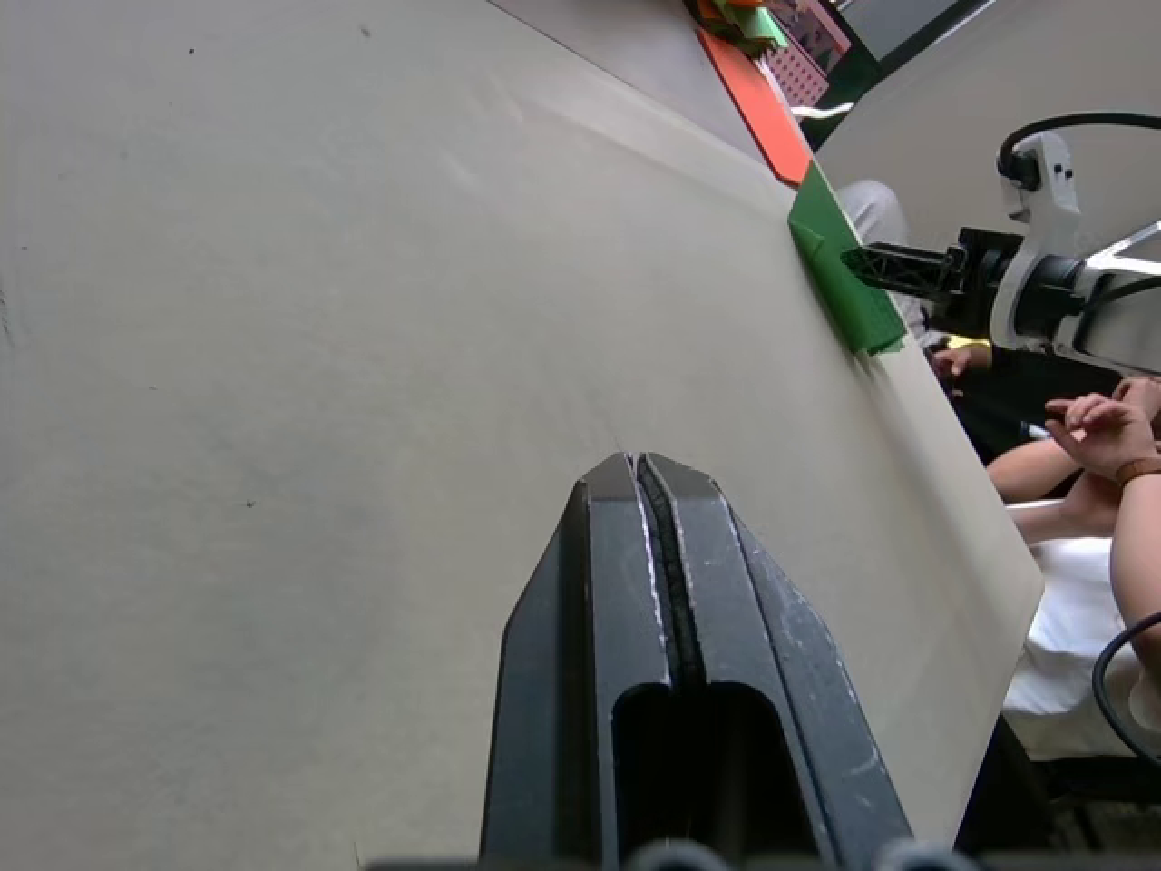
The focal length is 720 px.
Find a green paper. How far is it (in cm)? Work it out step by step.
Location: (864, 316)
Opposite edges: (798, 191), (883, 351)
Apparent size = √((883 - 798)² + (351 - 191)²) = 181 px
True size ≈ 12.5 cm
Depth = focal length × true size / apparent size = 720 × 12.5 / 181 = 49.7 cm
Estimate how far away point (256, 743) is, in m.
0.116
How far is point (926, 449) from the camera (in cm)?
49.2
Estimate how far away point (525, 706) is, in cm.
6.1
